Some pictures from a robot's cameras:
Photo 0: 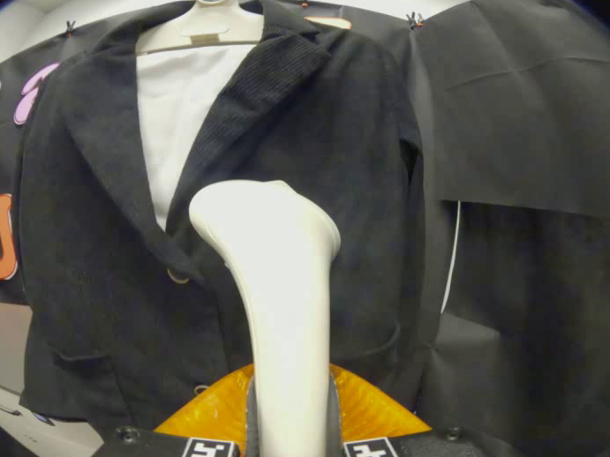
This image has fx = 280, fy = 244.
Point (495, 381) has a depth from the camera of 568 mm.
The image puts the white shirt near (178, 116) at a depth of 198 mm.
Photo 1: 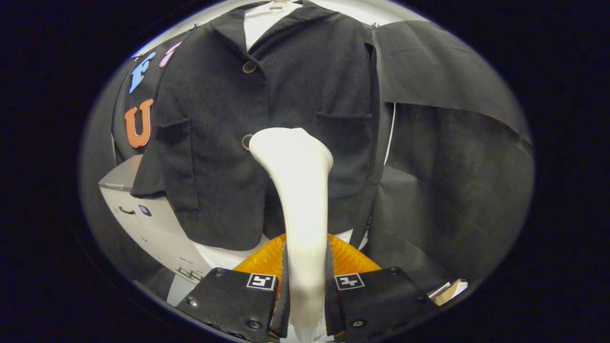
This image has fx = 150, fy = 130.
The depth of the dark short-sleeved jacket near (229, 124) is 176 mm.
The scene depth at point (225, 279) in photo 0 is 210 mm.
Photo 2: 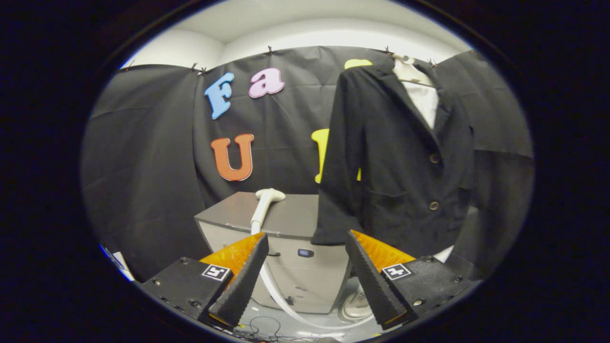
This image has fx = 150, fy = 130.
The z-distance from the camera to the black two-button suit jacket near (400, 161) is 281 mm.
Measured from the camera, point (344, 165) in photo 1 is 226 mm away.
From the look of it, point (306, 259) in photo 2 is 356 mm from the camera.
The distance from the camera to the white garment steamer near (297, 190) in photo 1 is 124 mm.
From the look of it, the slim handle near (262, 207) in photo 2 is 453 mm from the camera.
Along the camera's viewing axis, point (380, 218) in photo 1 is 830 mm out.
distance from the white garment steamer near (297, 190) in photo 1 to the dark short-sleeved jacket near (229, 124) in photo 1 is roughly 145 mm
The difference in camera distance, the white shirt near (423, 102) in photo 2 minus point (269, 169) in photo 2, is -531 mm.
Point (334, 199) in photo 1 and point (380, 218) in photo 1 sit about 758 mm from each other.
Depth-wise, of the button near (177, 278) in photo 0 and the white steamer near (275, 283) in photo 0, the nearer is the white steamer.
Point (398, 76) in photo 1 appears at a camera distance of 509 mm.
